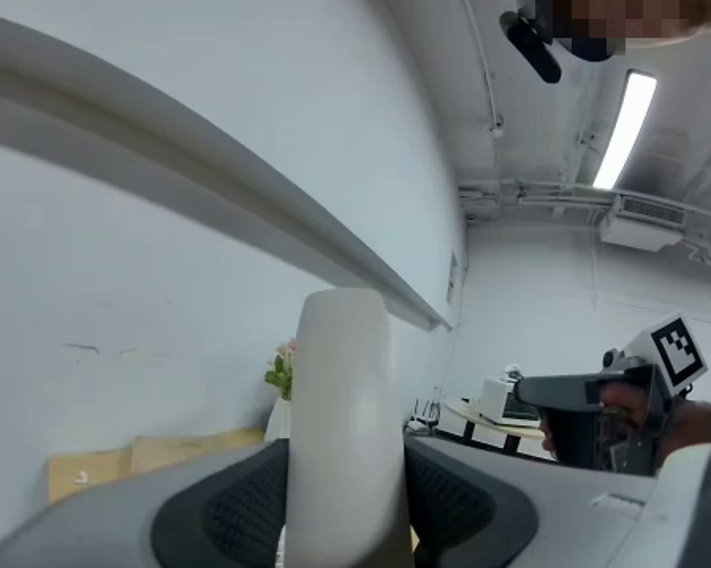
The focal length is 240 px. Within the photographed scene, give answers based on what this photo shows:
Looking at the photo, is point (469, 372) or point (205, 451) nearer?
point (205, 451)

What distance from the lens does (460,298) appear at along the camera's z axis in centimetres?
330.1

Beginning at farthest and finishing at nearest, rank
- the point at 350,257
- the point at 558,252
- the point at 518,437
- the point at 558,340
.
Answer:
the point at 558,252, the point at 558,340, the point at 518,437, the point at 350,257

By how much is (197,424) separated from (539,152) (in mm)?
3459

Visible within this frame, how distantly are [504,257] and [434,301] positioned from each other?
80.95 inches

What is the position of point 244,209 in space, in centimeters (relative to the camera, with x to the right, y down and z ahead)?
(-33.3, -23.5, 68.9)

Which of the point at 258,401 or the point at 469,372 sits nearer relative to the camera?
the point at 258,401

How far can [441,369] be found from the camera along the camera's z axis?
9.913 ft

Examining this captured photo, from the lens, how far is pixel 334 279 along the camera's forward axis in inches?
42.95

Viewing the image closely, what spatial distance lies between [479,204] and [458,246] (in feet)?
2.588

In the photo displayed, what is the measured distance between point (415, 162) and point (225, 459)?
1.754m

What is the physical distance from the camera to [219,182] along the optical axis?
61.2cm

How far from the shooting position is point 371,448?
7.5 cm

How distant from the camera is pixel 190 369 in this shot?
542 mm

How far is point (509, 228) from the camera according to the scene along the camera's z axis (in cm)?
340.9

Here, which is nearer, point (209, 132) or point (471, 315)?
point (209, 132)

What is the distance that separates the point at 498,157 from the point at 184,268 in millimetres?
3054

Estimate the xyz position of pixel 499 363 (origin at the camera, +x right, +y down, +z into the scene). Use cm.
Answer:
(195.6, 100.5, 282.1)

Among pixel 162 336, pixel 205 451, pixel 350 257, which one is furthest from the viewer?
pixel 350 257

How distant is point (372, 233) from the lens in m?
1.030

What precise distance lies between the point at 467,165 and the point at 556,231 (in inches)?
72.20

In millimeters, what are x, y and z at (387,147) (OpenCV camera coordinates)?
(158, -685, 1146)

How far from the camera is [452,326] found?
3.021 meters
